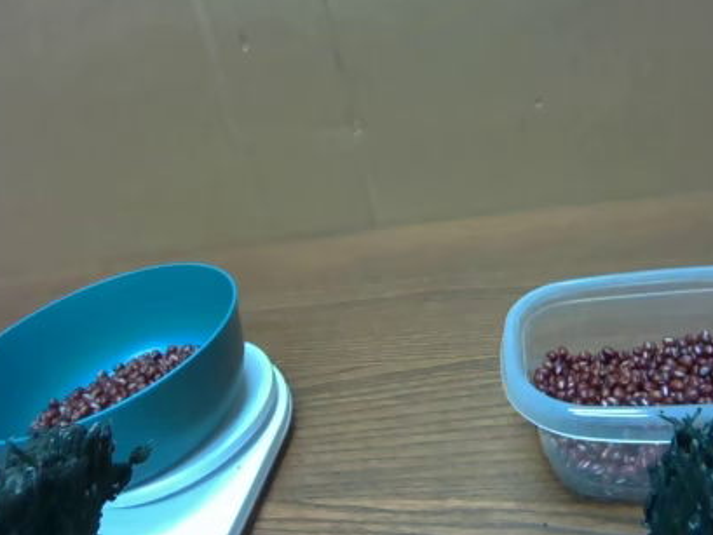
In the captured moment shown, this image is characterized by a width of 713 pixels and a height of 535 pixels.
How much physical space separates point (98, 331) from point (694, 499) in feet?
1.333

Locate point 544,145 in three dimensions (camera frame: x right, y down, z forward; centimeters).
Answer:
(19.5, -12.6, 56.9)

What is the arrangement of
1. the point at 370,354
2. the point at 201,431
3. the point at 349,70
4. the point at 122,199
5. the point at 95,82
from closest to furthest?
the point at 201,431
the point at 370,354
the point at 349,70
the point at 95,82
the point at 122,199

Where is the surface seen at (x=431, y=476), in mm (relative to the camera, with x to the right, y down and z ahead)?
(43, 119, 325)

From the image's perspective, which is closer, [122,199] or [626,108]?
[626,108]

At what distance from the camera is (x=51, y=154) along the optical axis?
27.94 inches

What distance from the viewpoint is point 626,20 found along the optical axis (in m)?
0.499

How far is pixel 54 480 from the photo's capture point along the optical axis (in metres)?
0.082

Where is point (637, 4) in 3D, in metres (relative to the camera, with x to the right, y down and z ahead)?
(0.257, -0.241, 0.491)

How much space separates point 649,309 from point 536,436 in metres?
0.100

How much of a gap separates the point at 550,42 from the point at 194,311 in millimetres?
404

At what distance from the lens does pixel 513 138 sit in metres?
0.574

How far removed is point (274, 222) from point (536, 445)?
441mm

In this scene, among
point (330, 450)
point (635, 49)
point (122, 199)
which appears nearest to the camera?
point (330, 450)

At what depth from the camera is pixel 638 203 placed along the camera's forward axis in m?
0.565

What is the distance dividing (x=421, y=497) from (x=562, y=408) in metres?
0.108

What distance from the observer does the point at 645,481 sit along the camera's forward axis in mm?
259

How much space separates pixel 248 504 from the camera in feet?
1.051

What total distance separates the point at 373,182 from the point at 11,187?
479 millimetres

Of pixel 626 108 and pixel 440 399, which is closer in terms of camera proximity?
pixel 440 399

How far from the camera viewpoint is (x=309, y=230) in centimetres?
68.0

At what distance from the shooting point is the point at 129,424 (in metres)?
0.283

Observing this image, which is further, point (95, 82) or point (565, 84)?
point (95, 82)
